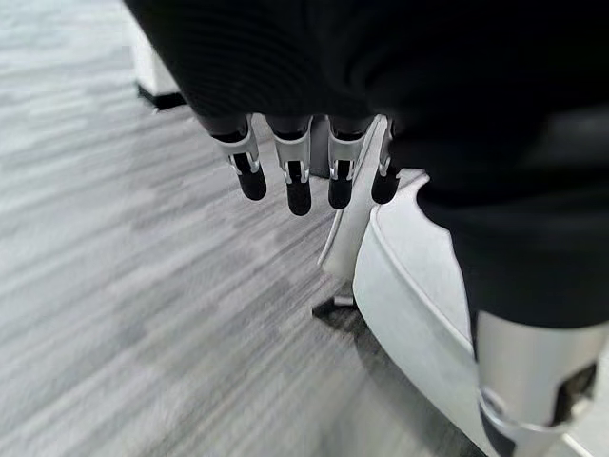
Question: Depth estimate for the point at x=271, y=407, please. Measure in m. Leave out the unit.
Answer: 0.618

Question: Depth estimate for the point at x=223, y=348, please. Measure in m. Leave out the unit.
Answer: 0.680

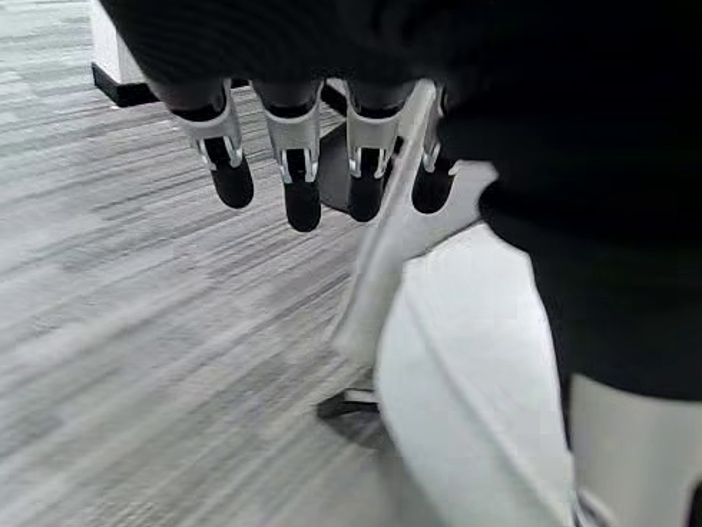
Question: Depth estimate for the point at x=373, y=198, please. Measure in m. Leave out the unit.
Answer: 0.188

Question: Depth estimate for the point at x=13, y=99, please. Measure in m. Leave out the unit.
Answer: 1.214

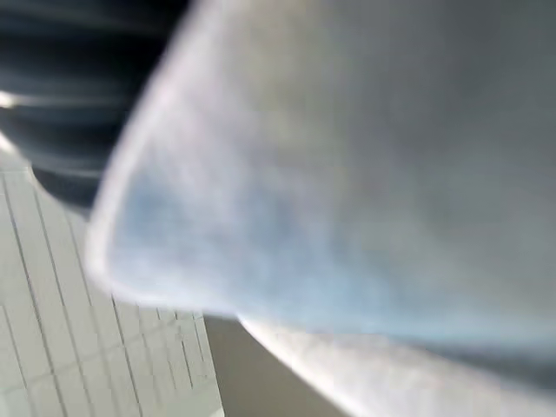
Question: Depth estimate for the point at x=261, y=270, please. Measure in m. Leave out the unit.
Answer: 0.072

Question: Depth estimate for the point at x=307, y=23, please. Measure in m. Leave out the unit.
Answer: 0.071

